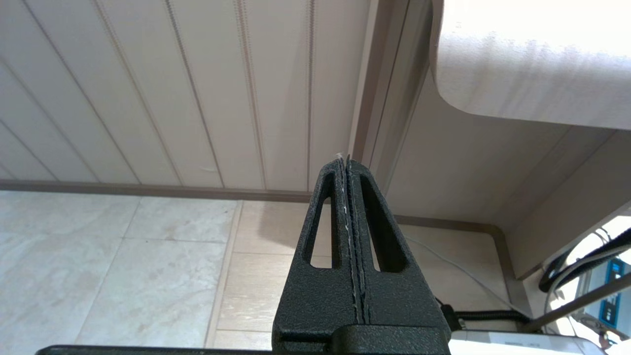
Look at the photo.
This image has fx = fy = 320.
### Given the point at (504, 208) and the point at (135, 28), return the one closer to the camera. Use a full sentence.
Comparing the point at (504, 208) and the point at (135, 28), the smaller distance from the camera belongs to the point at (135, 28).

### camera to the point at (101, 51) distance pls
In millimetres, please. Use a full sentence.
The depth of the point at (101, 51) is 652 mm.

### The point at (222, 303): more than 400 mm from the lens or not? Reply YES or NO.
YES.

